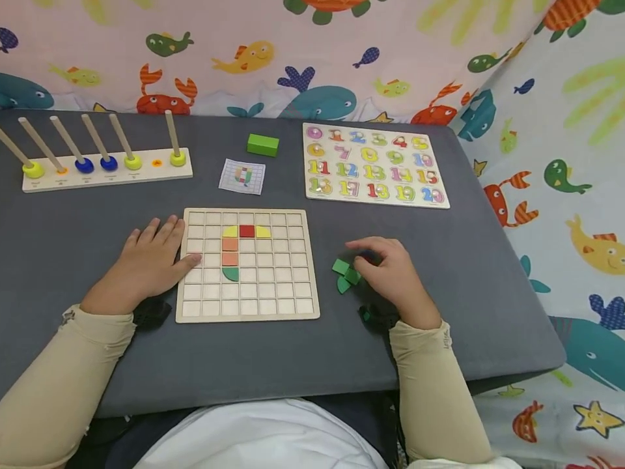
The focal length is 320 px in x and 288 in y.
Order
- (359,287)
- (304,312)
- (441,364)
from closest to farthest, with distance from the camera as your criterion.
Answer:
(441,364) < (304,312) < (359,287)

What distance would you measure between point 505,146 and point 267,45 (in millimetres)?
547

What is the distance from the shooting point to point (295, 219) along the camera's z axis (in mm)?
587

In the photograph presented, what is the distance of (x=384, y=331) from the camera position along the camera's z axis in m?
0.51

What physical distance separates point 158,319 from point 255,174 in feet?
1.16

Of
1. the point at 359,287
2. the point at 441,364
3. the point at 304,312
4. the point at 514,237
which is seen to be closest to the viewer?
the point at 441,364

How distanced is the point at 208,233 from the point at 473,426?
48.7cm

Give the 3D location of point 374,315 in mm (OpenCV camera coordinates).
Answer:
(94, 140, 507)

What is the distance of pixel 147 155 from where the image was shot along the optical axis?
582 millimetres

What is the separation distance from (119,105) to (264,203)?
1.322ft

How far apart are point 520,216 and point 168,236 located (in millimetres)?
658

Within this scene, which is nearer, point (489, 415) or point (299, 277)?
point (299, 277)

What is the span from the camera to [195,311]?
465 mm

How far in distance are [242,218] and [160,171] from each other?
194 mm

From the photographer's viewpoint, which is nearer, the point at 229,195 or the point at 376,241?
the point at 376,241

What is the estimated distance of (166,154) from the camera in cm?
58.5

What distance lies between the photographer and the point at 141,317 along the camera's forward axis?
0.41m

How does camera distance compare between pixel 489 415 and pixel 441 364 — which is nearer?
pixel 441 364

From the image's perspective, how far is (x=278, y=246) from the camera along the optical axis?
0.55 meters

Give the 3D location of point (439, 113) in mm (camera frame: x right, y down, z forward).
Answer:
(300, -321, 806)

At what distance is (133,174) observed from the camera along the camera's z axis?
55.8 cm

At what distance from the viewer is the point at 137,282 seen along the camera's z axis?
38.0 centimetres

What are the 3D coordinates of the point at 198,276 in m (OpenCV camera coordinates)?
(-0.186, 0.076, 0.494)
